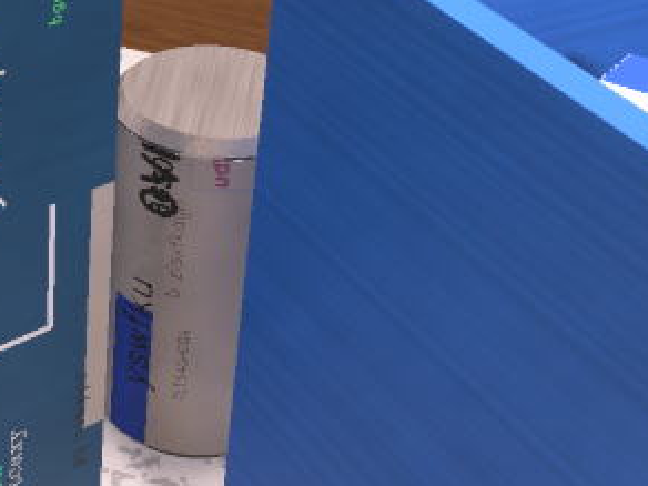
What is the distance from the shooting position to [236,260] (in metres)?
0.497

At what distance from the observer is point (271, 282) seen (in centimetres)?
41.9

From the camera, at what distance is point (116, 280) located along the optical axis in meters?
0.516

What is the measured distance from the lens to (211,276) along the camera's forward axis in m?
0.498

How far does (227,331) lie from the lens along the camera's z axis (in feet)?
1.678

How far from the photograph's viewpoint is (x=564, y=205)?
12.49 inches

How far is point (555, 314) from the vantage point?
1.074ft

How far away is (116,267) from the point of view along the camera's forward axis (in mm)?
513

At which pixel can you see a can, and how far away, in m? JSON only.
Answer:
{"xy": [180, 245], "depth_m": 0.493}
